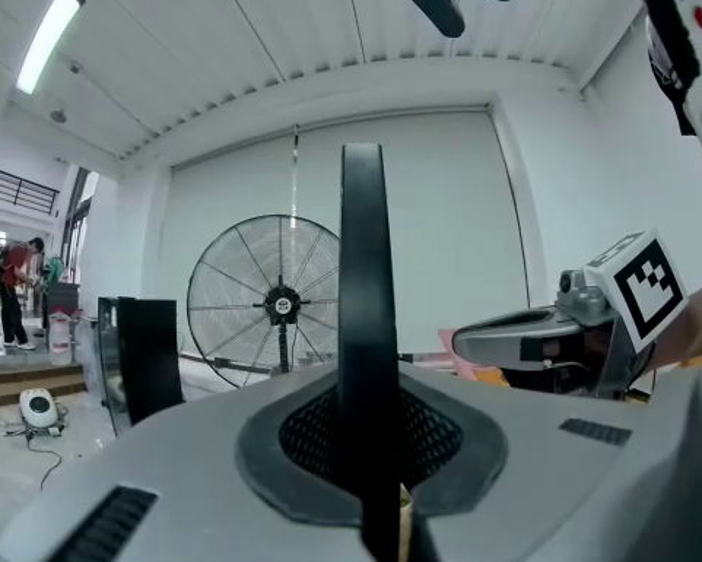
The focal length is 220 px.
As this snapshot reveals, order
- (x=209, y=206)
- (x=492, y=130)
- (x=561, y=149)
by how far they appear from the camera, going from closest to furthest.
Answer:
1. (x=561, y=149)
2. (x=492, y=130)
3. (x=209, y=206)

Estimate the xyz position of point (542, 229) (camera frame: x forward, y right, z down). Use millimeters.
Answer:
(1116, 1242, -304)

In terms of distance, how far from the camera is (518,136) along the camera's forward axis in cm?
114.3

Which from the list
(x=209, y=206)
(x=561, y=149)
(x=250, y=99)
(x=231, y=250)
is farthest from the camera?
(x=209, y=206)

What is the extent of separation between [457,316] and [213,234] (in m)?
2.188

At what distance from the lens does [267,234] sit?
3.050 feet

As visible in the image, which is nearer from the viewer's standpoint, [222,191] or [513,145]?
[513,145]

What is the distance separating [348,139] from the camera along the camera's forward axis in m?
1.640

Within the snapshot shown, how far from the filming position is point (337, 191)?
64.66 inches

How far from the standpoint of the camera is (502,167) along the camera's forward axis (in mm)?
1366

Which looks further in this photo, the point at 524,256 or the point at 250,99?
the point at 250,99

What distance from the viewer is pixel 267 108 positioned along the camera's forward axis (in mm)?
1531

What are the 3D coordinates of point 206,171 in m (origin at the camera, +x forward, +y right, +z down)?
(1.969, -1.574, -1.131)

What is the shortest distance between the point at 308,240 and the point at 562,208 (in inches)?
65.76

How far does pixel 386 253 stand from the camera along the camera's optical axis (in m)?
0.089

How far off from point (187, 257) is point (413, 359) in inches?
88.84

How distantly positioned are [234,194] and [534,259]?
8.312 ft

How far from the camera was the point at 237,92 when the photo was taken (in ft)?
4.977

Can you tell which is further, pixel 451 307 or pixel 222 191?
pixel 222 191

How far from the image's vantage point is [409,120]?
1.533 m

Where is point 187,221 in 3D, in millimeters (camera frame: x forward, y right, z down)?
(1977, -1721, -582)

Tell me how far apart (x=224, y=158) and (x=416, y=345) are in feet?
8.247

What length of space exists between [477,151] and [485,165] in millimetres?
143
